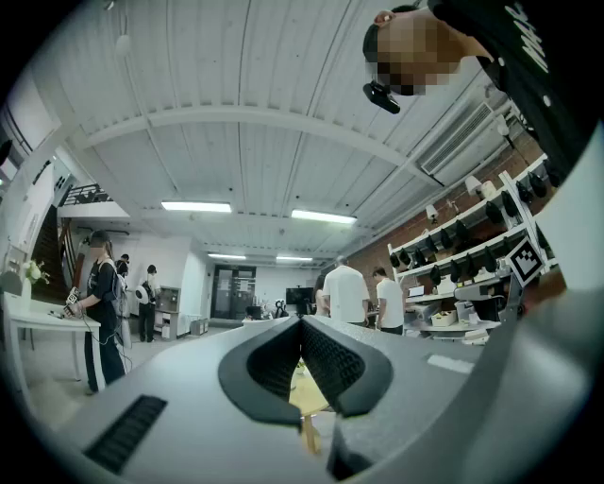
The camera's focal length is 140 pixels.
[INFO] pixel (201, 248) distance to camera (m): 4.25
[INFO] pixel (233, 147) camera distance (m): 1.57
[INFO] straight-line distance pixel (264, 168) to pixel (360, 240) (m): 3.36
[INFO] depth at pixel (354, 183) (m): 2.27
[INFO] distance between pixel (354, 183) and pixel (233, 147) (m): 1.93
[INFO] pixel (293, 245) distance from pixel (201, 248) (m): 3.15
